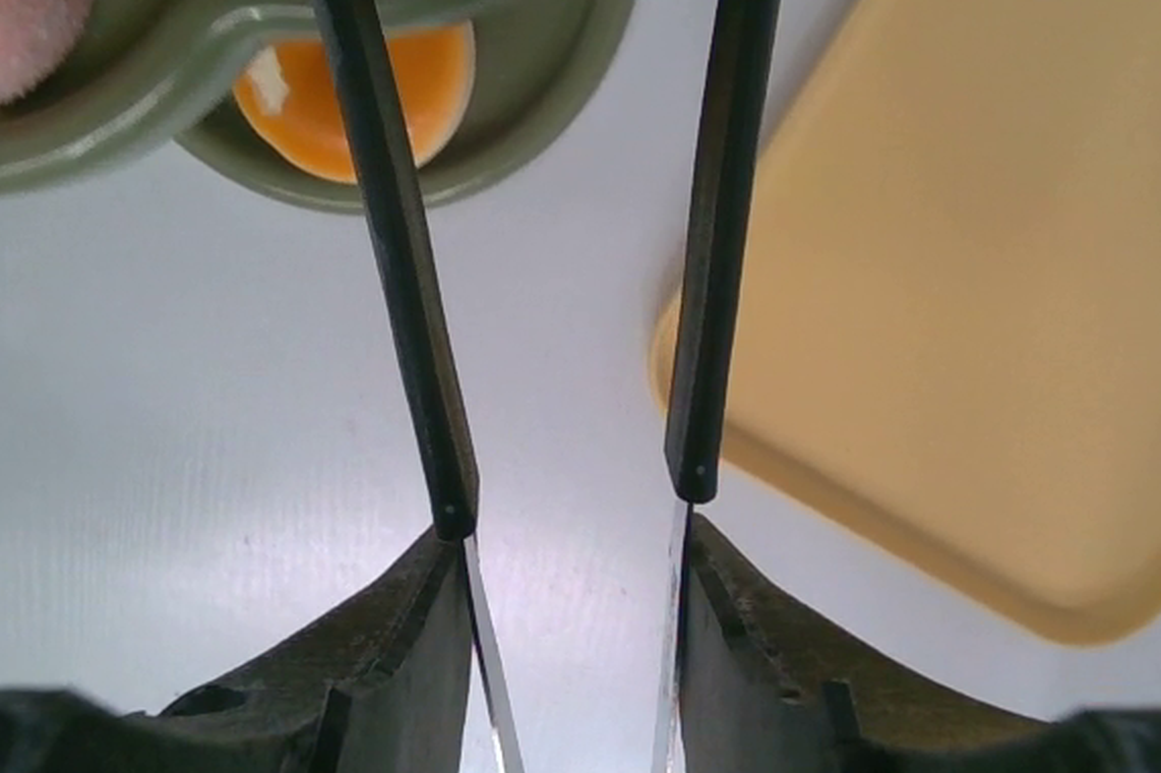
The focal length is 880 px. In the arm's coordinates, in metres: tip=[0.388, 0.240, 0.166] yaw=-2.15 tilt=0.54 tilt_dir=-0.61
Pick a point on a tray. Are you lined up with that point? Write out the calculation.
Tray: pixel (1094, 261)
Where the gripper would land: (567, 317)
Gap right in the image ≈ 0.177 m
Gap up in the image ≈ 0.020 m
Image right, in the arm's axes = (cos(yaw), sin(yaw)) = (cos(-2.15), sin(-2.15)) = (-0.547, -0.837)
Image up, in the arm's axes = (-sin(yaw), cos(yaw)) = (0.837, -0.547)
Move = gap right × image right + gap up × image up = 0.177 × (-0.547, -0.837) + 0.020 × (0.837, -0.547) = (-0.080, -0.159) m
Goal = tip + move = (0.388, 0.240) + (-0.080, -0.159) = (0.308, 0.081) m
Distance to move = √((-0.080)² + (-0.159)²) = 0.178 m
Lined up (within 0.02 m)? 0.178 ≥ 0.02, so no
